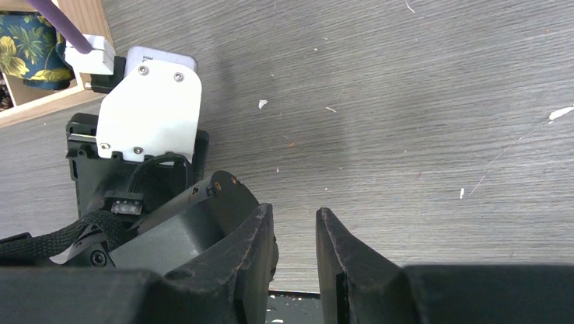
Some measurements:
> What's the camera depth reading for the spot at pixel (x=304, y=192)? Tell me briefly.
31.0 cm from the camera.
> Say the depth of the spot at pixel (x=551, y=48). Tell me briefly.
I'd estimate 21.5 cm.
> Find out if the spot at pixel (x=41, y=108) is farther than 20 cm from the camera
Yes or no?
Yes
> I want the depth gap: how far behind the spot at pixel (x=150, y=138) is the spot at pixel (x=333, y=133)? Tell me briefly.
It's 6.8 cm deeper.
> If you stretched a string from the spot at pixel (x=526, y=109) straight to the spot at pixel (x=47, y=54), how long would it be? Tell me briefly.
The distance is about 40.5 cm.
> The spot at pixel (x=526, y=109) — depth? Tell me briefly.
It's about 22.7 cm away.
